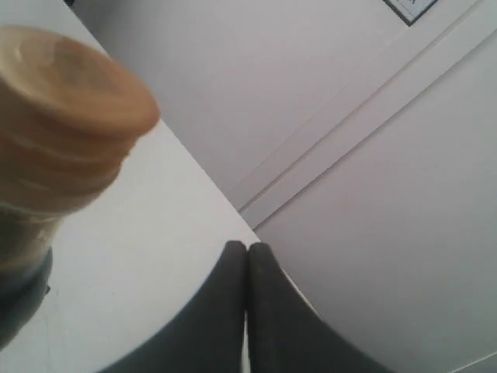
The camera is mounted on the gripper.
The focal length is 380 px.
the cap located at (66, 116) sideways distance from gripper = 38 mm left
EE-frame vertical error the cap located at (66, 116) = 54 mm up
